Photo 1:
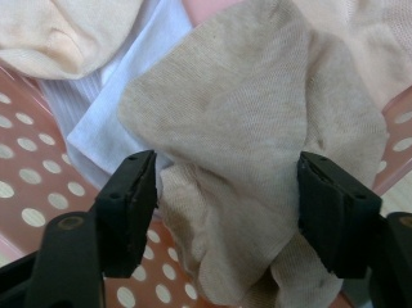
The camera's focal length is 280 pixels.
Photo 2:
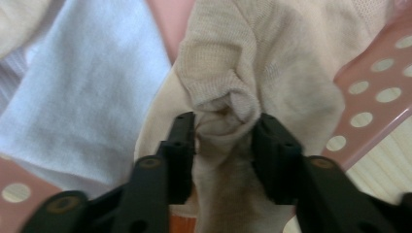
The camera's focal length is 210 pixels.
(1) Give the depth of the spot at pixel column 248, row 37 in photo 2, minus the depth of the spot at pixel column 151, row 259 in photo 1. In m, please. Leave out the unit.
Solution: -0.050
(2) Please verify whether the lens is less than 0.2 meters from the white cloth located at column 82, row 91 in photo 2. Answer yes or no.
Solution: yes
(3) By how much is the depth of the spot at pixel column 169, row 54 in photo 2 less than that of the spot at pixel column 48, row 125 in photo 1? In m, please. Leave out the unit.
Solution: 0.042
